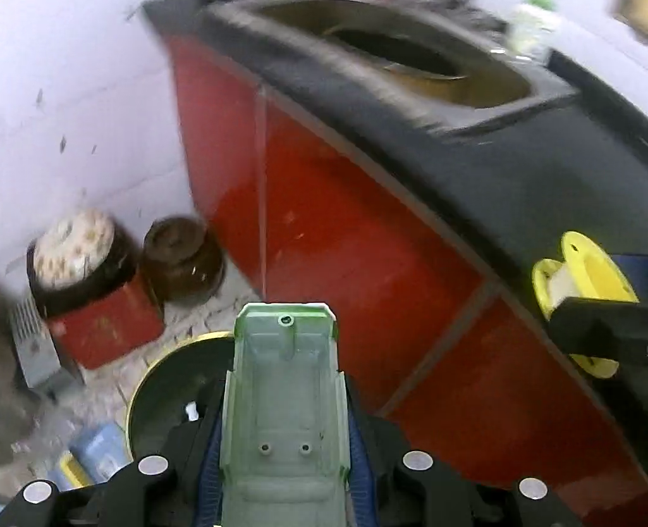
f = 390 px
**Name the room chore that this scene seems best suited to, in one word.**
Cleaning

**whether the green plastic shell at (284, 441) is farther from the viewer than the counter at (595, 181)**
No

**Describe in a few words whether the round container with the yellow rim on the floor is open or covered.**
Open at the top

**Depth estimate for the yellow-rimmed bin at (159, 396), please. Use cm.**
46.9

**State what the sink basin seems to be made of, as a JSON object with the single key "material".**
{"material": "metal"}

**Find the distance between point (471, 4) and the camera. Use cm.**
60.8

